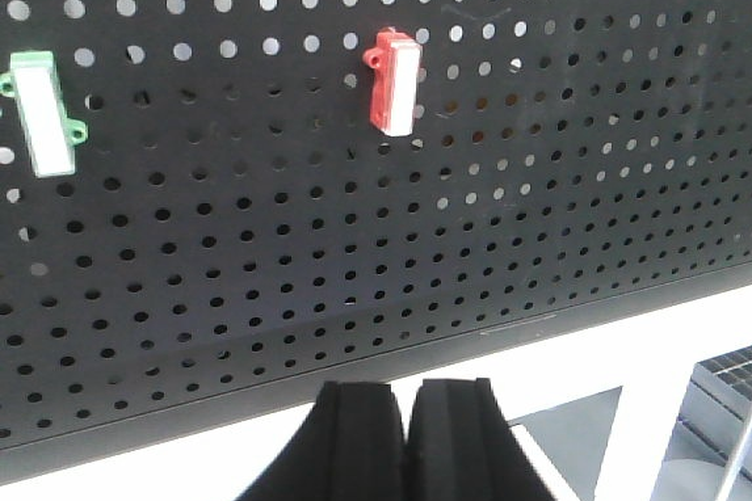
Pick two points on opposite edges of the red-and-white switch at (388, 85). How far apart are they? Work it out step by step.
Real size ~ 4.0 cm
Edge pixels: (383, 132), (395, 30)
Apparent size = sqrt((395 - 383)**2 + (132 - 30)**2) = 103 px
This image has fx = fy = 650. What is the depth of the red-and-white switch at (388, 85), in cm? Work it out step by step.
Distance = focal length * real size / apparent size = 650 * 4.0 / 103 = 25.2 cm
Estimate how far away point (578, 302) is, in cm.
39.9
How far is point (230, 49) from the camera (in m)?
0.242
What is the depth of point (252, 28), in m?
0.242
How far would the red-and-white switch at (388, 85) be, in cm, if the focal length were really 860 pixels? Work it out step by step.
Distance = focal length * real size / apparent size = 860 * 4.0 / 103 = 33.4 cm
